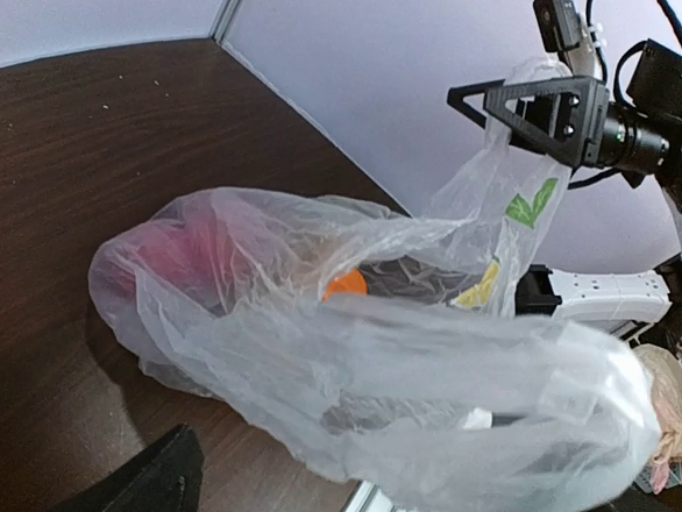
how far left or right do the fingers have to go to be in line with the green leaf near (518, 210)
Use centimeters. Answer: Close to 11.9 cm to the right.
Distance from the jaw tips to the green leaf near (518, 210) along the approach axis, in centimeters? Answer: The green leaf near (518, 210) is 20.9 cm ahead.
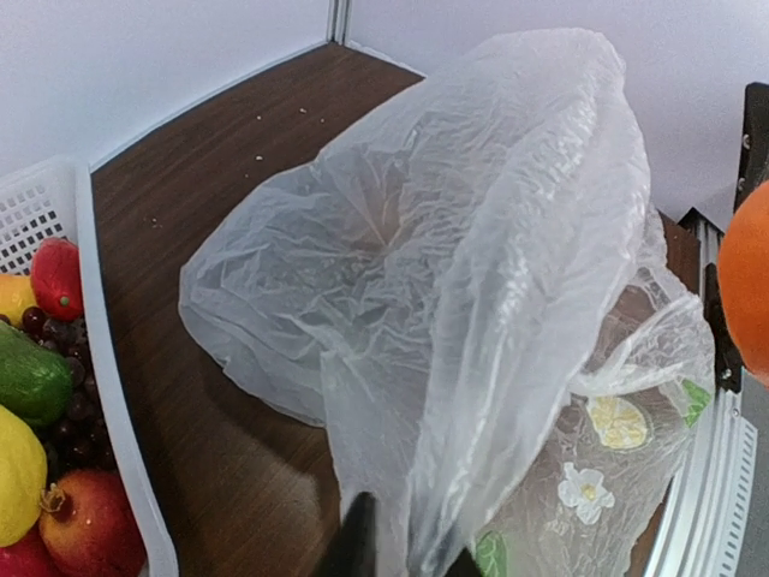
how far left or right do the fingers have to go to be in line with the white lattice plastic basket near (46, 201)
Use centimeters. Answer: Close to 30.4 cm to the left.
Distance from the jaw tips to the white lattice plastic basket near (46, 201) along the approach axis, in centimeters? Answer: The white lattice plastic basket near (46, 201) is 19.9 cm ahead.
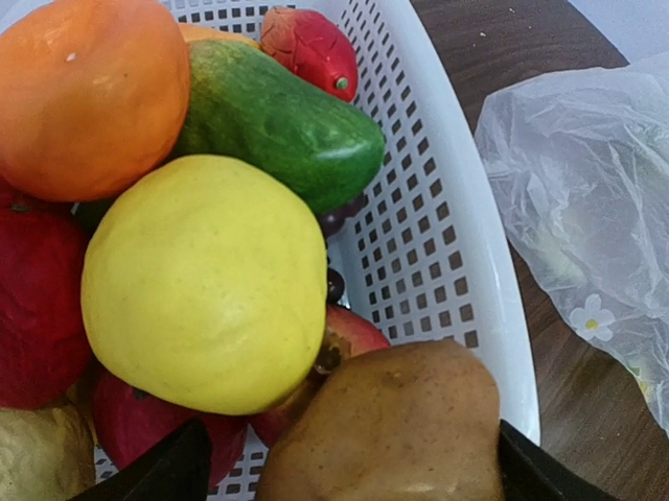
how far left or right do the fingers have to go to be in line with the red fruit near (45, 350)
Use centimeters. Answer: Close to 8.7 cm to the left.
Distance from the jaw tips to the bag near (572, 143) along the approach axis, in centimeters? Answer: The bag is 9.3 cm ahead.
